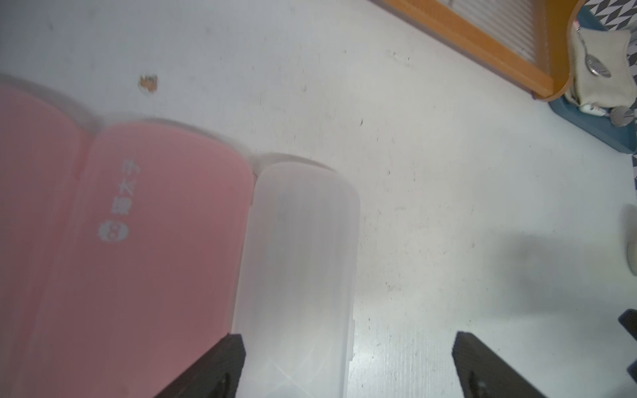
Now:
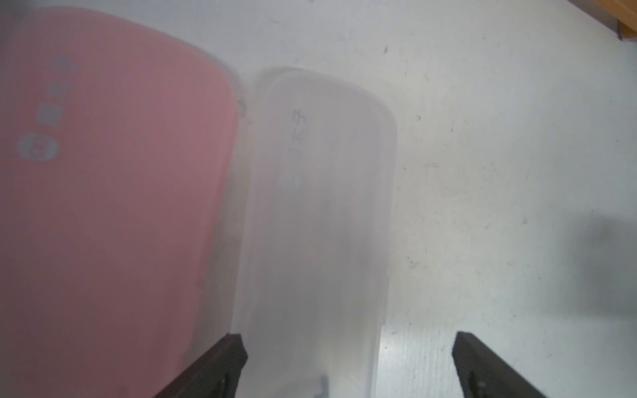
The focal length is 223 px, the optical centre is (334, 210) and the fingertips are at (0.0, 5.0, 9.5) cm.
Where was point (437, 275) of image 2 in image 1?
[409, 295]
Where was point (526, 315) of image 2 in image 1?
[479, 319]
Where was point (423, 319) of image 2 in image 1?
[400, 331]
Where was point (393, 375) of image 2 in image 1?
[379, 379]
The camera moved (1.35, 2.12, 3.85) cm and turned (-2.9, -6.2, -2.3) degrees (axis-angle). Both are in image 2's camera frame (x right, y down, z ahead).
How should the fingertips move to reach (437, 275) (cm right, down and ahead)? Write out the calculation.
Match in image 1: (409, 295)
Lens distortion: small, but non-square pixels can throw off triangulation
Depth ≈ 15.7 cm
Right of the camera ≈ 7.2 cm
Down from the camera ≈ 4.2 cm
Offset = (right, down, depth) - fingertips = (7.2, 4.2, 15.7) - (0.0, 5.0, 9.5) = (7.2, -0.8, 6.2) cm
Would closing now pinch that exact spot? no
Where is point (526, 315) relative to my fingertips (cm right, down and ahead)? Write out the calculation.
Match in image 1: (479, 319)
Lens distortion: small
Without the rotation = (479, 319) rotated by (2.9, 6.2, 2.3) degrees = (507, 320)
Disparity in x = 507 - 526 = -19 px
Pixels from centre = 507 - 334 = 173 px
Depth = (focal length · move right - pixels from centre · move ahead) / disparity = (223 · 1.35 - 173 · 3.85) / (-19) = (301.05 - 666.05) / (-19) = -365 / (-19) = 19.2 cm
Right of the camera ≈ 16.5 cm
Down from the camera ≈ 8.4 cm
Offset = (right, down, depth) - fingertips = (16.5, 8.4, 19.2) - (0.0, 5.0, 9.5) = (16.5, 3.4, 9.7) cm
Would closing now pinch that exact spot? no
